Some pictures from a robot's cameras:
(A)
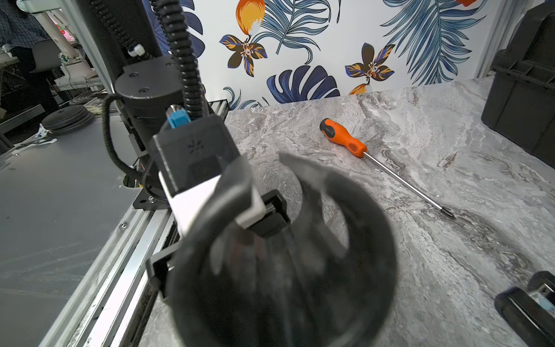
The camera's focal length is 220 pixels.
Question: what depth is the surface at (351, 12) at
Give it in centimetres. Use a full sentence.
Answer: From the viewpoint of this photo, the surface at (351, 12) is 54.3cm away.

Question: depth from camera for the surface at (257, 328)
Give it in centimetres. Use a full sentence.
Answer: The surface at (257, 328) appears at a camera distance of 6.8cm.

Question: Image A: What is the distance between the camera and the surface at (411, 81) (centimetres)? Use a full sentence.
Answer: The camera is separated from the surface at (411, 81) by 64.5cm.

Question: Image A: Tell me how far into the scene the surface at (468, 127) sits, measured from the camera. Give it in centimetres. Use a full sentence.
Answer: Seen from the camera, the surface at (468, 127) lies at a depth of 42.2cm.

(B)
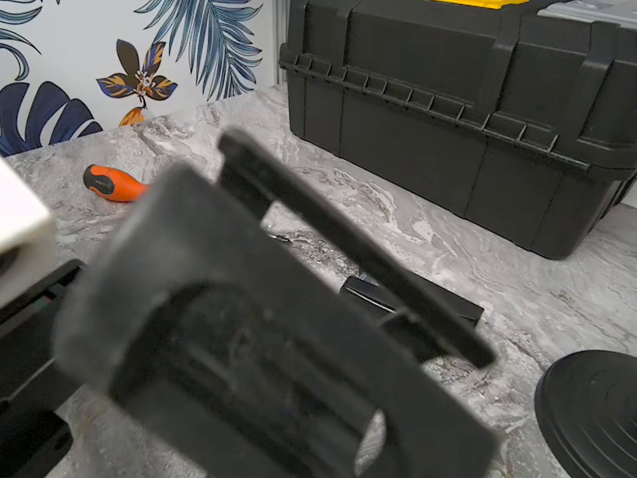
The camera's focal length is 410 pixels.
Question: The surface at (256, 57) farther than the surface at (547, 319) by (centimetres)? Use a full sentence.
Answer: With the surface at (547, 319) set to zero depth, the surface at (256, 57) sits at 48.3cm.

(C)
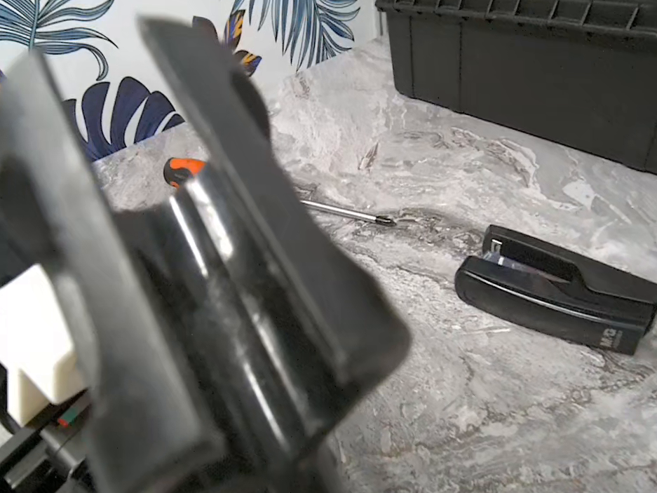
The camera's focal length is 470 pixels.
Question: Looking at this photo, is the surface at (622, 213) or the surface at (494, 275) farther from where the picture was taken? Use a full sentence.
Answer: Between the surface at (622, 213) and the surface at (494, 275), the one lying at greater depth is the surface at (622, 213).

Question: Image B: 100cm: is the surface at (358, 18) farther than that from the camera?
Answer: no

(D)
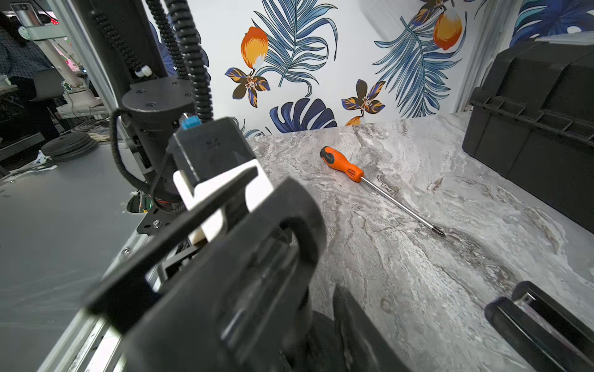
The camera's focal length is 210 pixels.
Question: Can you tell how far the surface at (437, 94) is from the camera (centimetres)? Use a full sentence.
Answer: Looking through the camera, the surface at (437, 94) is about 64.7cm away.

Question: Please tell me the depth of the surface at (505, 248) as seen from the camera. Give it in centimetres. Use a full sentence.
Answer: The surface at (505, 248) is at a depth of 26.3cm.

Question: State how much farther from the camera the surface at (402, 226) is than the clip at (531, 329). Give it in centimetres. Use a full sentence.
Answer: Taking the clip at (531, 329) as the reference, the surface at (402, 226) is farther away by 13.2cm.

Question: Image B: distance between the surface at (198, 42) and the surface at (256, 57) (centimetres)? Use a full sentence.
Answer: distance from the surface at (198, 42) to the surface at (256, 57) is roughly 13.3cm

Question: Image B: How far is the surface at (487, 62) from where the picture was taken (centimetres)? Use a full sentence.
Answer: The estimated depth of the surface at (487, 62) from the camera is 37.9cm.

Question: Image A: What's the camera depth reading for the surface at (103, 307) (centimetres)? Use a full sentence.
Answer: The surface at (103, 307) is at a depth of 25.8cm.

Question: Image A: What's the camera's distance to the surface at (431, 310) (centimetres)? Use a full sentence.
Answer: Judging by eye, the surface at (431, 310) is 21.7cm from the camera.

